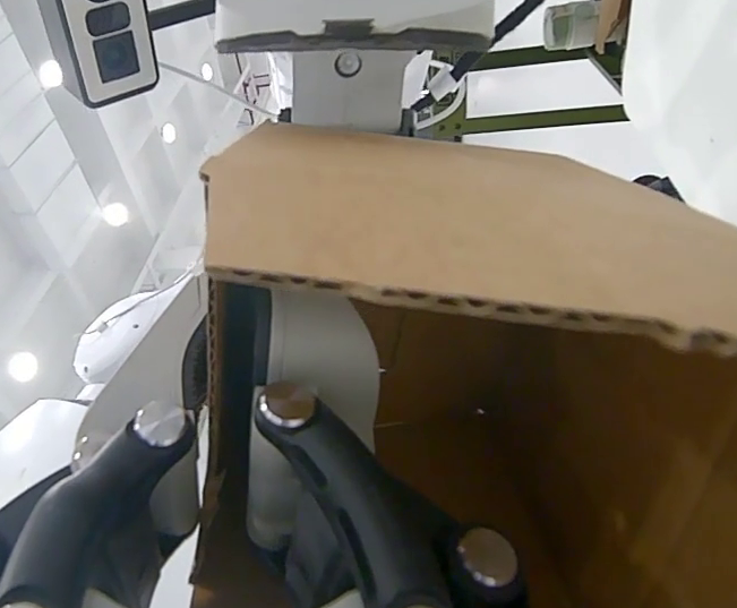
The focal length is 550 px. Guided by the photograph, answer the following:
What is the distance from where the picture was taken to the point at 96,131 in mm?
4119

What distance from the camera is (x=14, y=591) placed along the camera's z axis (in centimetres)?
5.6

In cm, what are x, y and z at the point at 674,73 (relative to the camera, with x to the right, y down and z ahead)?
(23.6, -18.1, 44.7)

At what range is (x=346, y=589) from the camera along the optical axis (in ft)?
0.241

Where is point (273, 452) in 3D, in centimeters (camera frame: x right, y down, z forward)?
(-1.5, 2.3, 8.7)

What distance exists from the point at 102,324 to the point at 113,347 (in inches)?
1.70

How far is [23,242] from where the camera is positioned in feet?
12.359

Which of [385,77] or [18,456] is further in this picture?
[18,456]

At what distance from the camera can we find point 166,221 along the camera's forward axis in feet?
16.599

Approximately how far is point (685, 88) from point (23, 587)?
1.652 ft

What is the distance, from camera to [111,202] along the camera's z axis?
447.2cm

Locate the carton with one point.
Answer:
(563,399)

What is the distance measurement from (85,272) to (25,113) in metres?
1.348

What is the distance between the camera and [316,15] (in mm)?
105

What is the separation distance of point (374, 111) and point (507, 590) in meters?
0.154

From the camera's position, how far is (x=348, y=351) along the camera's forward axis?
99mm
